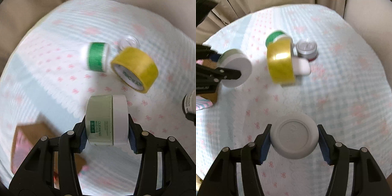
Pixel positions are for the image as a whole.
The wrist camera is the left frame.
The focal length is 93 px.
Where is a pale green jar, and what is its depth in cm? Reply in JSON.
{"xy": [106, 119], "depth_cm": 9.0}
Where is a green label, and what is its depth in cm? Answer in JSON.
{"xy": [96, 56], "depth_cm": 19.7}
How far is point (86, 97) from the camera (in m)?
0.23
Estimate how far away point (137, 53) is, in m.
0.15
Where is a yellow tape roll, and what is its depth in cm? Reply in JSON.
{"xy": [136, 69], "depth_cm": 15.5}
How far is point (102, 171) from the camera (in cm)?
19.2
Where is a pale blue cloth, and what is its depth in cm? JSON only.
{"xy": [37, 84], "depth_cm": 24.5}
